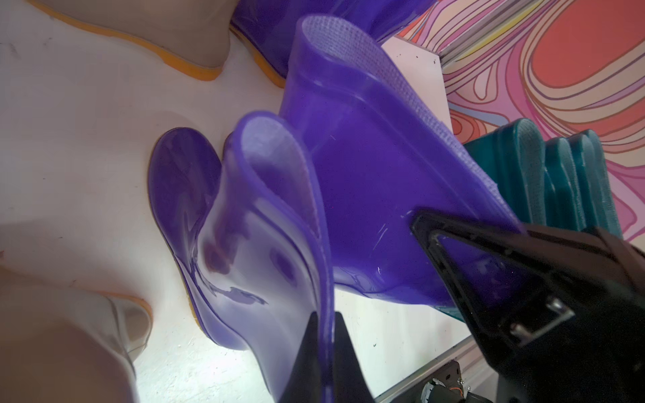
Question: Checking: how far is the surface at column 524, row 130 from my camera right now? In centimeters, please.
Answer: The surface at column 524, row 130 sits about 17.4 cm away.

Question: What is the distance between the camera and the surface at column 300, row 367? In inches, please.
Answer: Depth: 2.6 in.

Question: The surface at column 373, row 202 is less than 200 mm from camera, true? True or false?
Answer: true

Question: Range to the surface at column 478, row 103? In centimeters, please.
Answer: Around 63.9 cm.

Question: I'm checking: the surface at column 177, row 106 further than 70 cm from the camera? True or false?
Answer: false

